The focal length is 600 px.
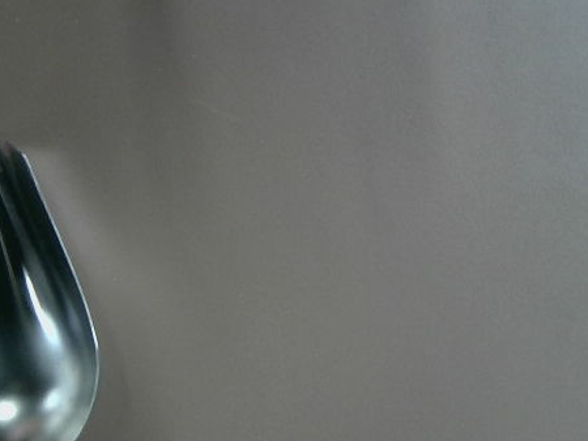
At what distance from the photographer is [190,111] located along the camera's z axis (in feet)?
0.901

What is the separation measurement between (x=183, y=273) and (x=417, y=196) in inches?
4.58

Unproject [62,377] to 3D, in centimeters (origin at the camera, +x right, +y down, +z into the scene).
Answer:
(-9.9, 6.7, 25.4)

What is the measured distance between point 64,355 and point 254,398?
91mm

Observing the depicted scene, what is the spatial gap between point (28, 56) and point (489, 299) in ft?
0.796

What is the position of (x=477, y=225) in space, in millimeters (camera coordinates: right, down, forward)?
(88, 2, 293)

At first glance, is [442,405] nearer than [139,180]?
No

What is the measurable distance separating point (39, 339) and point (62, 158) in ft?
0.265

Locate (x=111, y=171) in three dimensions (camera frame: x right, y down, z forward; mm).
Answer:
(-83, -22, 274)

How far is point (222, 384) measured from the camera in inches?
11.33

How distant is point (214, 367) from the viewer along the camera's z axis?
0.287 meters

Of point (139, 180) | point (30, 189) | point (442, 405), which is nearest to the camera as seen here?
point (30, 189)

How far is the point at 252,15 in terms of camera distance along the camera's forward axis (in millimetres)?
274

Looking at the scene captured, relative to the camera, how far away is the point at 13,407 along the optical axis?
0.248 metres

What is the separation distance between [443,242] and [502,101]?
0.236 ft

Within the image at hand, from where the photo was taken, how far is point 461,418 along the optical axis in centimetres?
30.1

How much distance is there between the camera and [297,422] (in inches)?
11.54

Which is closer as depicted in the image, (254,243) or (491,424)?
(254,243)

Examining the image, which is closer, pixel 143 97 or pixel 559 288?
pixel 143 97

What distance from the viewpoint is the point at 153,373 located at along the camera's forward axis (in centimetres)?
28.4

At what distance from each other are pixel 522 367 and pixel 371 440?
0.083 m

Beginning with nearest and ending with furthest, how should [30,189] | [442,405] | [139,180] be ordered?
[30,189] < [139,180] < [442,405]

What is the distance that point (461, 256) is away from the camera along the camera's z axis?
294mm
